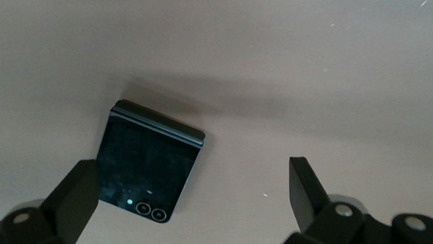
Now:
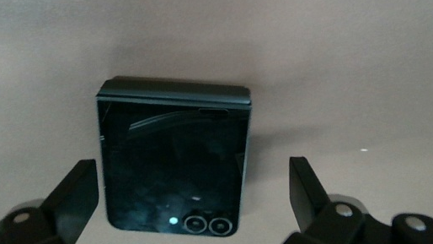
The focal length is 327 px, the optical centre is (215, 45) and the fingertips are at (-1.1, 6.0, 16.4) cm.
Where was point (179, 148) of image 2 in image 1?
[149, 157]
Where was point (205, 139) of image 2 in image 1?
[168, 157]
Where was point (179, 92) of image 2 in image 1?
[163, 124]
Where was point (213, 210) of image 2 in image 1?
[157, 203]
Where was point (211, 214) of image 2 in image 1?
[155, 205]
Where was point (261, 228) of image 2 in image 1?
[183, 225]
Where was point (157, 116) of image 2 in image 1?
[143, 133]
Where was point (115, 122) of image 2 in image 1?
[116, 129]
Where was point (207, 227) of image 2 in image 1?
[150, 213]
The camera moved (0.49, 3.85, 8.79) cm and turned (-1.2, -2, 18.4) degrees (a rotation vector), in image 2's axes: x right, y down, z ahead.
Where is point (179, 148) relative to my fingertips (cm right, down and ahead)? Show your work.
In image 1: (149, 157)
Lens distortion: small
Corrected for the turn = (149, 157) rotated by (1.2, 2, -18.4) degrees = (198, 162)
Parallax in x = 198 - 179 = 19 px
Pixels from centre = 198 - 215 = -17 px
Depth = (focal length * move right - pixels from centre * move ahead) / parallax = (327 * 0.49 - (-17) * 8.79) / 19 = (160.23 - (-149.43)) / 19 = 309.66 / 19 = 16.3 cm
Right of the camera = (x - centre x) * depth / focal length = (179 - 215) * 16.3 / 327 = -1.8 cm
Down from the camera = (y - centre y) * depth / focal length = (148 - 45) * 16.3 / 327 = 5.1 cm
Offset = (right, down, depth) - fingertips = (-1.8, 5.1, 16.3) - (-1.1, 6.0, 16.4) = (-0.7, -0.9, -0.1) cm
Between the fingers? yes
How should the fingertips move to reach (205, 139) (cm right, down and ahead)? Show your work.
In image 1: (168, 157)
Lens distortion: small, but the parallax is too slight for a reliable depth
Estimated depth ~ 15.4 cm
Right of the camera = (x - centre x) * depth / focal length = (205 - 215) * 15.4 / 327 = -0.5 cm
Down from the camera = (y - centre y) * depth / focal length = (139 - 45) * 15.4 / 327 = 4.4 cm
Offset = (right, down, depth) - fingertips = (-0.5, 4.4, 15.4) - (-1.1, 6.0, 16.4) = (0.6, -1.6, -1.0) cm
Between the fingers? maybe
